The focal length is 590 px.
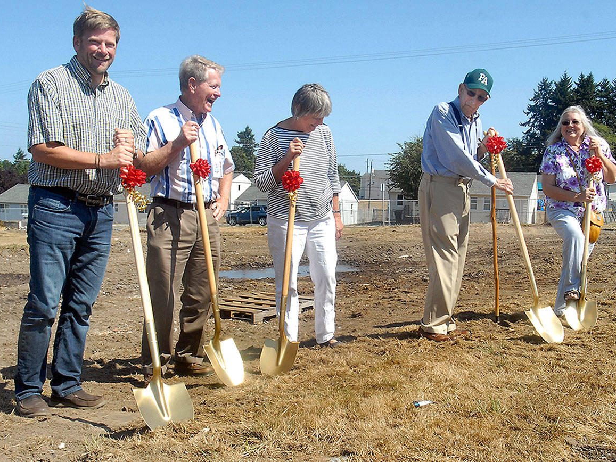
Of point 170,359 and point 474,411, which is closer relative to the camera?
point 474,411

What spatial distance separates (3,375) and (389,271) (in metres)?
8.48

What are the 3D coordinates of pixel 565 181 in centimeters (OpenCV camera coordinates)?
(251, -49, 576)

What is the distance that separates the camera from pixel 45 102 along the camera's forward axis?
11.0 feet

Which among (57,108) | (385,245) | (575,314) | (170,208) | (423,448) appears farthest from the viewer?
(385,245)

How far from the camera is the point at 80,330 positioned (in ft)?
12.3

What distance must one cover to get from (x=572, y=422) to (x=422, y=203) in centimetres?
240

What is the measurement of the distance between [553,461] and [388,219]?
40168 mm

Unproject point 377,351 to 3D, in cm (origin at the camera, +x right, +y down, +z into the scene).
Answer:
(56, 97, 478)

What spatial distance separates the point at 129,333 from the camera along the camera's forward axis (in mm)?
6029

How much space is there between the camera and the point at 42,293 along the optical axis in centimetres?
341

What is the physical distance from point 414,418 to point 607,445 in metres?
0.95

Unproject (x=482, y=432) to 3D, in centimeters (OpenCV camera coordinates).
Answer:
(89, 103, 302)

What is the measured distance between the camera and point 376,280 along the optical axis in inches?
410

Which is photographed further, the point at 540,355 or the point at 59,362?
the point at 540,355

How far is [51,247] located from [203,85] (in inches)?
60.0

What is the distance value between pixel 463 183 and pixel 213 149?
7.05 feet

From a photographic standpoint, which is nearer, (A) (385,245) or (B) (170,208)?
(B) (170,208)

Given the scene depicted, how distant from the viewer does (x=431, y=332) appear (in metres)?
5.02

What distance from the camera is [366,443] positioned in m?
2.94

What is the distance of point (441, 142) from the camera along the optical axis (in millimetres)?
4886

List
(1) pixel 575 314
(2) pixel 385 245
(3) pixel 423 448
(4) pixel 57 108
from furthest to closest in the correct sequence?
(2) pixel 385 245
(1) pixel 575 314
(4) pixel 57 108
(3) pixel 423 448

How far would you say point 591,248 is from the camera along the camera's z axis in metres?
6.13
